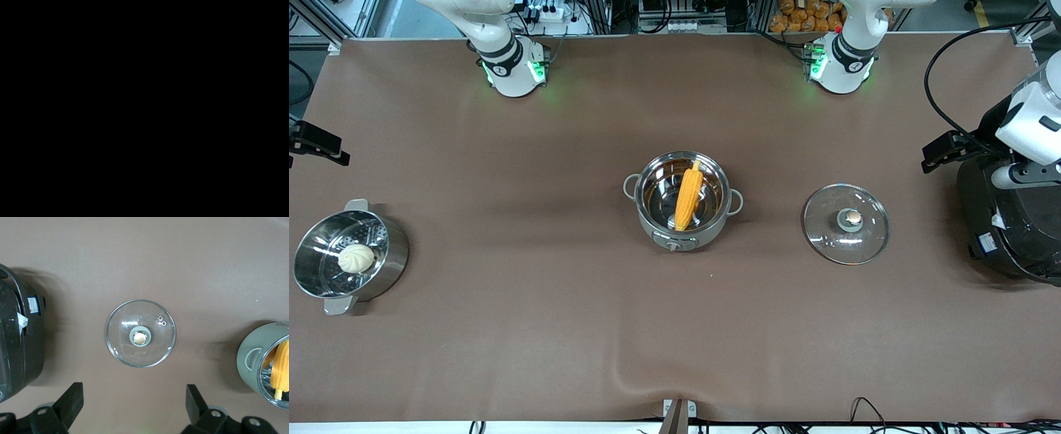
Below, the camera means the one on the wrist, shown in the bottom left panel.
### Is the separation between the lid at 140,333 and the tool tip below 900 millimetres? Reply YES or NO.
YES

